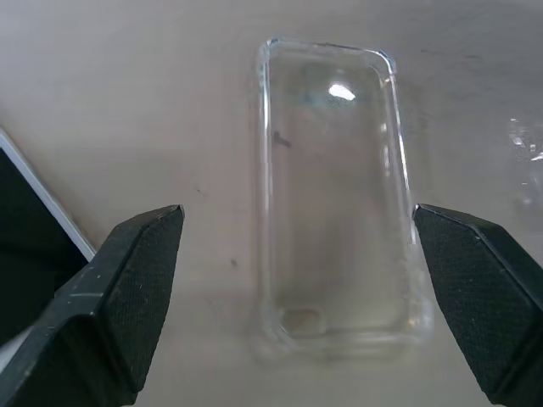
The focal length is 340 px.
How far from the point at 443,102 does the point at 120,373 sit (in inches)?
6.25

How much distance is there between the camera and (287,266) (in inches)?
4.58

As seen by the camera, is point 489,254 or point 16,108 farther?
point 16,108

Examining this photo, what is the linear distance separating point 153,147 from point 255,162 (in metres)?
0.037

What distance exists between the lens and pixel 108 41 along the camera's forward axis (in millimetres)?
131

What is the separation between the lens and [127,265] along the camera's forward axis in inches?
2.53

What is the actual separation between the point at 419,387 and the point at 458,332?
42 mm

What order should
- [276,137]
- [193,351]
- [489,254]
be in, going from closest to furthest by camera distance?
[489,254], [193,351], [276,137]

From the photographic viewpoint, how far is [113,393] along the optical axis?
62 millimetres

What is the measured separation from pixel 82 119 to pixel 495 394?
14.2 centimetres

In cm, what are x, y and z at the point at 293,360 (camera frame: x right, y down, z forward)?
(0.7, 5.0, 10.6)

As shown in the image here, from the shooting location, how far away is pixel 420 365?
110 millimetres

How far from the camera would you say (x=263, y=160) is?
12.7 centimetres

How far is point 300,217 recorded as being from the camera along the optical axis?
12.3 cm

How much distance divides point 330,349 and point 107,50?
0.139 metres

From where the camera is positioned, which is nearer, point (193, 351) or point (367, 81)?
point (193, 351)

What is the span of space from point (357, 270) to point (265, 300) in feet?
0.116

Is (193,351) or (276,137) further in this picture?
(276,137)

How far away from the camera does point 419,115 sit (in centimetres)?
14.6

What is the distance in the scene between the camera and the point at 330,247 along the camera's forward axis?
122 millimetres

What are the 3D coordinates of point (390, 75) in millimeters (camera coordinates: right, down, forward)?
(53, -58, 149)

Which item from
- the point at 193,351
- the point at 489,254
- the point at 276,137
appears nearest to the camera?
the point at 489,254

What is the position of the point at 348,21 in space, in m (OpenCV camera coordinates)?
(0.036, -0.085, 0.154)
